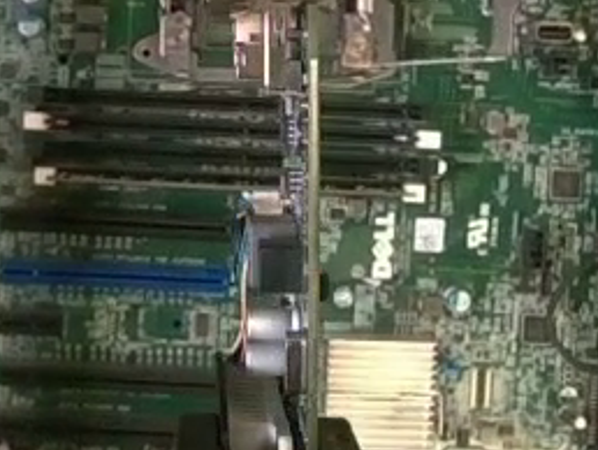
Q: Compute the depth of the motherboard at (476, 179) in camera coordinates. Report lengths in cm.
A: approximately 36.5 centimetres
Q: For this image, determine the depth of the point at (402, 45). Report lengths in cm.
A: approximately 35.4 centimetres
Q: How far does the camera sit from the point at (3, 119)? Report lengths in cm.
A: approximately 34.4 centimetres
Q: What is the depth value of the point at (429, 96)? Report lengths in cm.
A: approximately 35.9 centimetres
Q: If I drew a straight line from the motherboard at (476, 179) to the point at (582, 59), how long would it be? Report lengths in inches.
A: approximately 2.4 inches
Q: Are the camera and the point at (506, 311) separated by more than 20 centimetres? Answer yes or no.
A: yes
